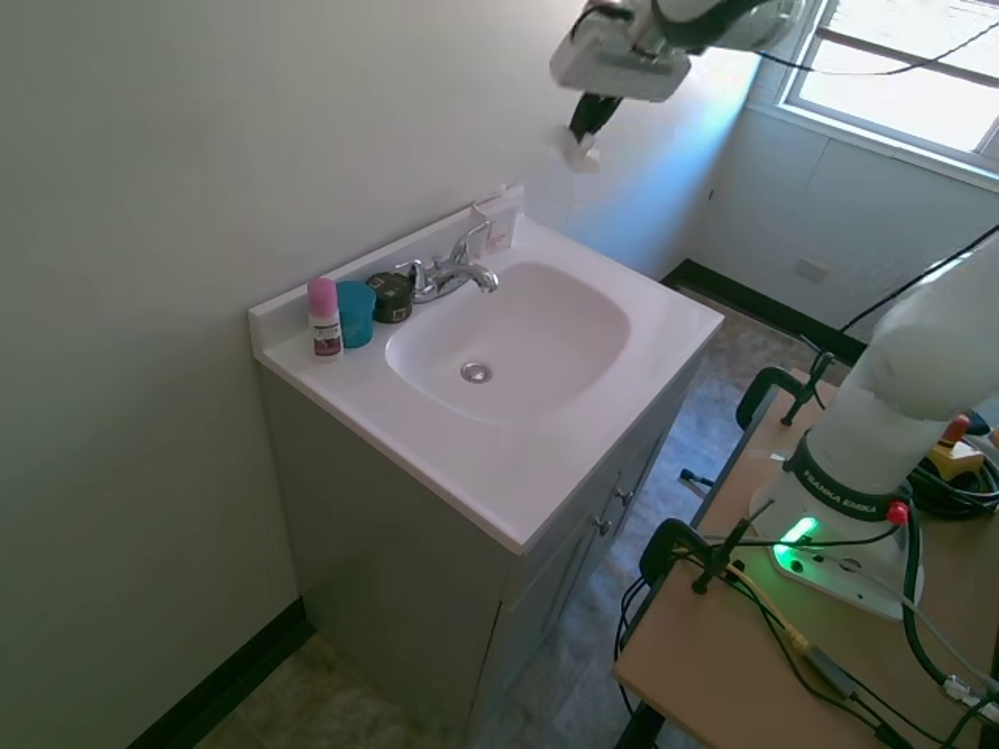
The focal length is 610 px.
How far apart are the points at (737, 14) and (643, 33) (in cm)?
16.6
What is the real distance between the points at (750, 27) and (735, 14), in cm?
5.2
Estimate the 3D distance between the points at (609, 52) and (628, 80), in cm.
6.0
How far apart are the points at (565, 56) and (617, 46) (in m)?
0.062
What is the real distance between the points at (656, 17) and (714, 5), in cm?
6.6
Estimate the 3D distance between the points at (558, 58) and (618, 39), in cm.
7.2
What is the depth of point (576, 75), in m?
0.724
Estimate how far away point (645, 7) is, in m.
0.680
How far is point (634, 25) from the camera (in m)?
0.696
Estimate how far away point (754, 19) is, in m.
0.586
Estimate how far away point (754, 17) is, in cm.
58.4
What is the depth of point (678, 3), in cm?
56.7
